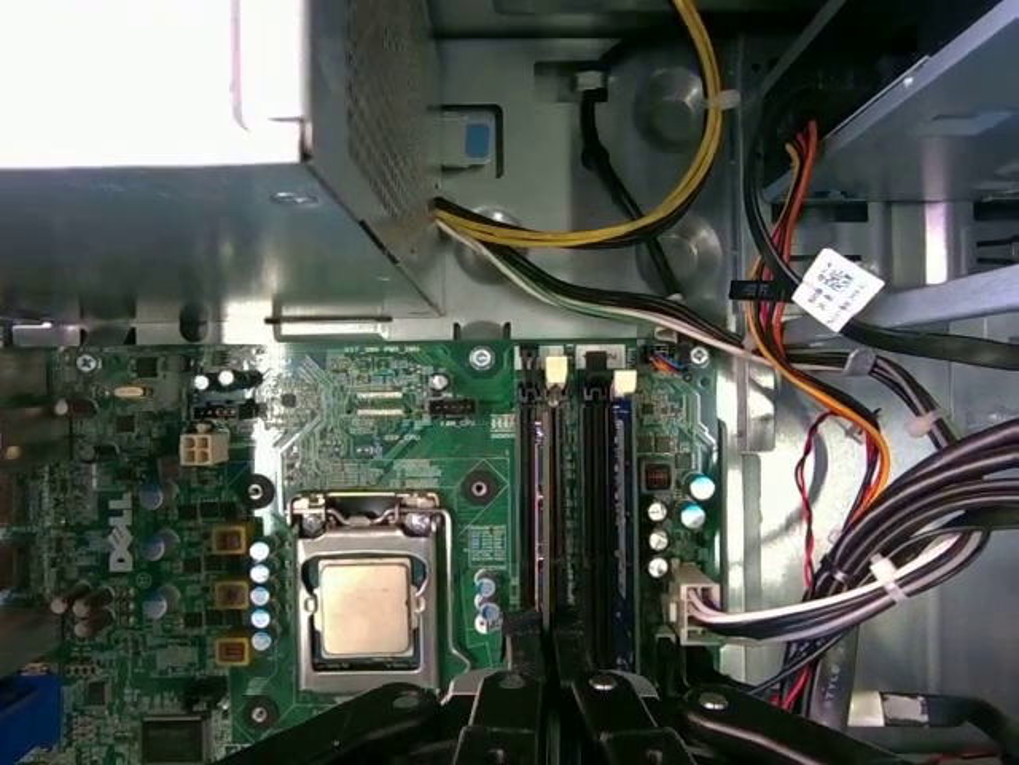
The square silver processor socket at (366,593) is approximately 3.1 cm in width.
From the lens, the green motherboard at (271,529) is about 20.9 cm away.
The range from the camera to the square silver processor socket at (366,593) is 20.4 cm.
